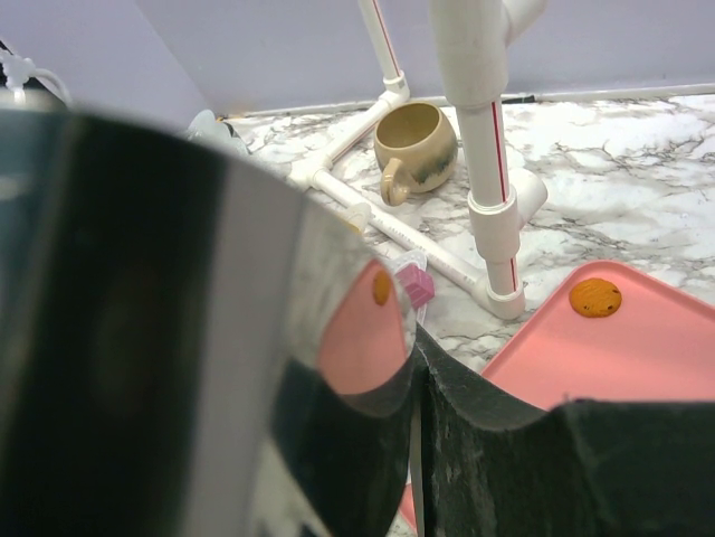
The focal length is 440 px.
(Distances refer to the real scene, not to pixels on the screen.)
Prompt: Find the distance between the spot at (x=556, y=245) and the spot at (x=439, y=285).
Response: 131 mm

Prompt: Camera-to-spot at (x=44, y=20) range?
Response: 644 mm

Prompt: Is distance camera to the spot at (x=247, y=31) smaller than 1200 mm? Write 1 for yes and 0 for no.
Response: 1

